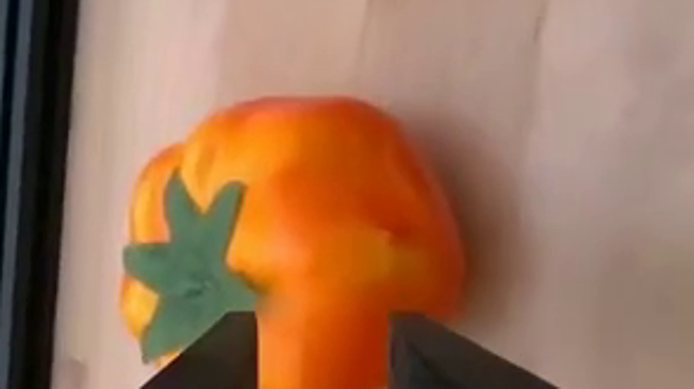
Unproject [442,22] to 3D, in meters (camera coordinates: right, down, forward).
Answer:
(0.023, -0.043, 0.197)

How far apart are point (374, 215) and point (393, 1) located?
7.6 cm

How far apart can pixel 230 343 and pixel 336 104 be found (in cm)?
8.3

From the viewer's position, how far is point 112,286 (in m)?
0.257

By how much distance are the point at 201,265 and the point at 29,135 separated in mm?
130

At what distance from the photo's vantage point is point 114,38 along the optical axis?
25.3 cm

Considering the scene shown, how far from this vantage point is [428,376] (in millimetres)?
91

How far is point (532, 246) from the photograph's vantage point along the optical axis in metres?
0.188

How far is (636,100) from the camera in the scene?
6.93 inches

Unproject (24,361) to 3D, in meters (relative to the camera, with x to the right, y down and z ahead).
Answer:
(-0.119, 0.062, 0.267)

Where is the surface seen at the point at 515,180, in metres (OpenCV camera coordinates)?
(0.040, -0.003, 0.189)

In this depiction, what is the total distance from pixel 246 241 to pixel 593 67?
89 millimetres

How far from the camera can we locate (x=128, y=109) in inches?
9.87

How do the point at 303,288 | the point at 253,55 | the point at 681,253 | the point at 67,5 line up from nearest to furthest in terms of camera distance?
the point at 303,288
the point at 681,253
the point at 253,55
the point at 67,5

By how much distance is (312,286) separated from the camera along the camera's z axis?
0.148m

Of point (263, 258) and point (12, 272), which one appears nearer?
point (263, 258)

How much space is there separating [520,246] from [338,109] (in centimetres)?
5.9

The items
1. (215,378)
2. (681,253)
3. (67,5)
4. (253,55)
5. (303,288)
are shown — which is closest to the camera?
(215,378)

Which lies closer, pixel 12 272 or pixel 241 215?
pixel 241 215

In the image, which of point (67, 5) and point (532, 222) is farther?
point (67, 5)

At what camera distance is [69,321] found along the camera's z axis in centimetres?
26.8

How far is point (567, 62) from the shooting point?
0.183 metres
